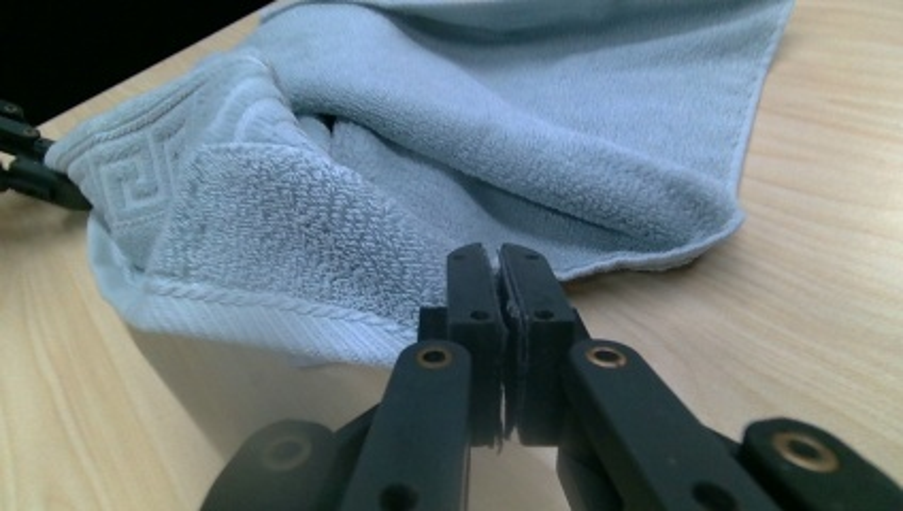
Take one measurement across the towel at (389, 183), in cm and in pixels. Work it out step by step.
True size ≈ 32.4 cm
Opposite edges: (77, 183), (737, 183)
Apparent size = 737 - 77 = 660 px
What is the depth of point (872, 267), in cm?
16.5
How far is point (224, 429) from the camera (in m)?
0.177
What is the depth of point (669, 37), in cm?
26.8
